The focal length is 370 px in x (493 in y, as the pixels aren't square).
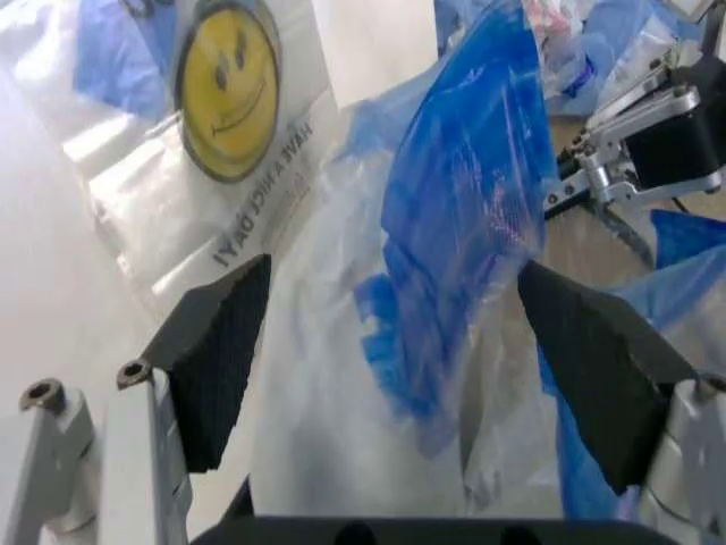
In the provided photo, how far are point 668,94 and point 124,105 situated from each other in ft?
1.165

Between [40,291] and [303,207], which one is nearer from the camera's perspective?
[40,291]

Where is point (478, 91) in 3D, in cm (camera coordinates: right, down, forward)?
(4.4, -5.2, 13.8)

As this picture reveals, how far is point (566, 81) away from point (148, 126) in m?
0.818

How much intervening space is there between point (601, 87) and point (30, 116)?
0.958 m

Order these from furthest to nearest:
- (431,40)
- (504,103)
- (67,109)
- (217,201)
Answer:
(431,40)
(217,201)
(67,109)
(504,103)

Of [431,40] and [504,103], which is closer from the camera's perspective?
[504,103]

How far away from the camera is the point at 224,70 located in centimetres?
34.1

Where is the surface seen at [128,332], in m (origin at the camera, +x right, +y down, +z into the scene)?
(-0.210, 0.039, 0.333)

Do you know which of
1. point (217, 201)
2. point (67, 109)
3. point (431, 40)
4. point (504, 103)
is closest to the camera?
point (504, 103)

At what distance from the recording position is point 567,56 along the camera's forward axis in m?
0.779

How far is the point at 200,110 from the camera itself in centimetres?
32.0

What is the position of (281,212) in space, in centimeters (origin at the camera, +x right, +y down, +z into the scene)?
(-9.1, -5.4, 42.9)

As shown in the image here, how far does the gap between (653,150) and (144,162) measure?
1.141ft

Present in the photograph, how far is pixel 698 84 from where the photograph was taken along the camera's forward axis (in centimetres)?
17.9

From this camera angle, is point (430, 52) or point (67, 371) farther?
point (430, 52)

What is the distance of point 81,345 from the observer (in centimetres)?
30.4

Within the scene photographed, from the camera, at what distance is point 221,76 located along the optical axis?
13.32 inches

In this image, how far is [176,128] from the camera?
0.305 m

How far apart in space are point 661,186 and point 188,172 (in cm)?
33.1

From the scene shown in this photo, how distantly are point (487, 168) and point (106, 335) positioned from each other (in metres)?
0.330

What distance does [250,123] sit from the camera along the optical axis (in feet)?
1.232

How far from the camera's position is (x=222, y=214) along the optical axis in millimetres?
340
